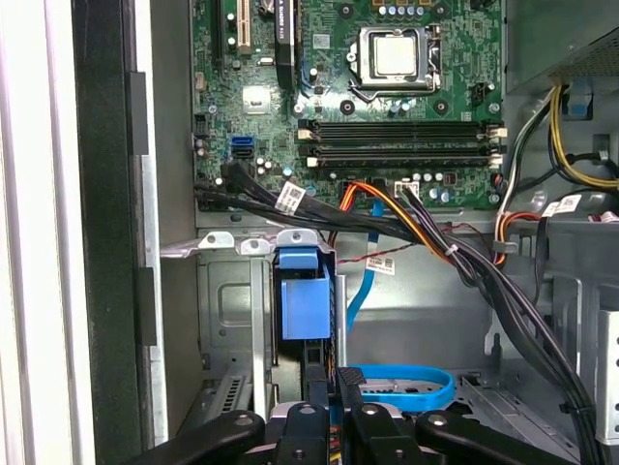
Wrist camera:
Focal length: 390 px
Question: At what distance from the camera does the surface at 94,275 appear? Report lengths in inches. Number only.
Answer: 5.8

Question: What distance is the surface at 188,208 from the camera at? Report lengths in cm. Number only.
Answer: 28.1

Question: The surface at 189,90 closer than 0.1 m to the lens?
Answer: no

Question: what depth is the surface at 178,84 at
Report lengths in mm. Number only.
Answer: 260

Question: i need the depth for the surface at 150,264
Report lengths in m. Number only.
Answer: 0.154

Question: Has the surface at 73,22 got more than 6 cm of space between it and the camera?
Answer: yes

